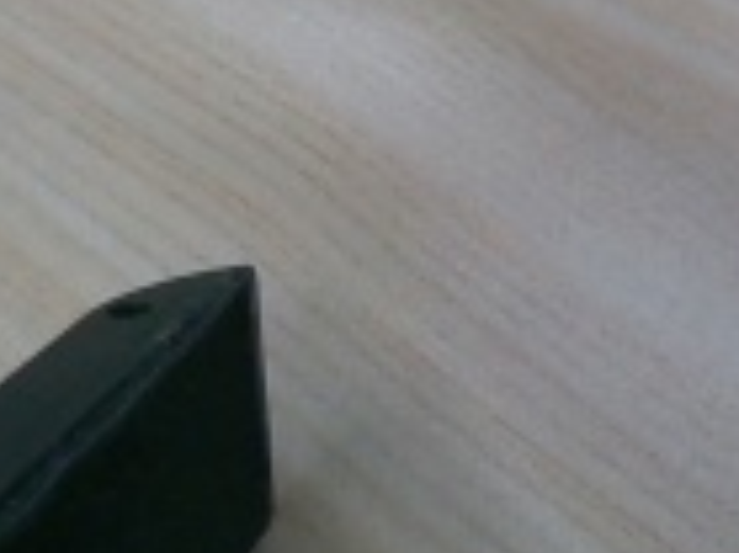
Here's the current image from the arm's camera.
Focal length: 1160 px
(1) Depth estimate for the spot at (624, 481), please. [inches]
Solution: 3.9 inches.
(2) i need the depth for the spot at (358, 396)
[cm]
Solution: 10.8 centimetres.
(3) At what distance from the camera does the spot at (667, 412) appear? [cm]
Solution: 10.1 centimetres.
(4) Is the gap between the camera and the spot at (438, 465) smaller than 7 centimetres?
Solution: No.
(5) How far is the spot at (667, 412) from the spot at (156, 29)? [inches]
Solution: 2.8 inches.
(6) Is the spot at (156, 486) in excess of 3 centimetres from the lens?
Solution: Yes.
